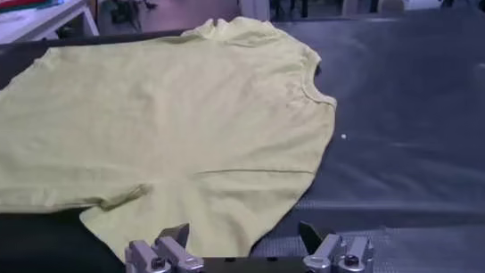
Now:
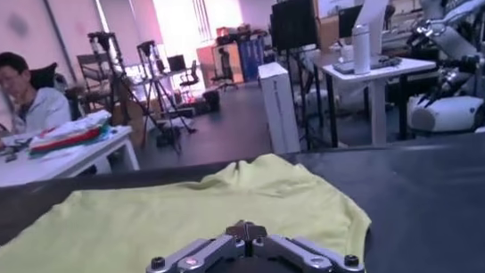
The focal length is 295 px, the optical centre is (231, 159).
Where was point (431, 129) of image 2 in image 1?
[400, 11]
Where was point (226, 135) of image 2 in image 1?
[189, 12]
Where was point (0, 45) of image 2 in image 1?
out of view
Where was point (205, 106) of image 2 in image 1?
out of view
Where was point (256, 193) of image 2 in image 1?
[233, 44]
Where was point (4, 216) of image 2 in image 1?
out of view
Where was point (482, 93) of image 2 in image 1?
out of view
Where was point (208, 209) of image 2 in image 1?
[190, 57]
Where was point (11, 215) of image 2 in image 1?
out of view
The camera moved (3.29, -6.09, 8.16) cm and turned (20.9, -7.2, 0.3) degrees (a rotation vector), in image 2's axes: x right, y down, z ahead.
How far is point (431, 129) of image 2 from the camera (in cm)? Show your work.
Match in image 1: (400, 11)
Lens distortion: small
Without the rotation = (400, 11) rotated by (-20.9, 7.2, -0.3) degrees = (431, 122)
Shift in y = 122 − 129 = -7 px, too small to triangulate
Estimated depth ≈ 239.7 cm
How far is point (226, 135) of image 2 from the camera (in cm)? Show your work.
Match in image 1: (189, 12)
Lens distortion: small
Without the rotation = (189, 12) rotated by (-20.9, 7.2, -0.3) degrees = (229, 131)
Shift in y = 131 − 135 = -4 px, too small to triangulate
Estimated depth ≈ 383.7 cm
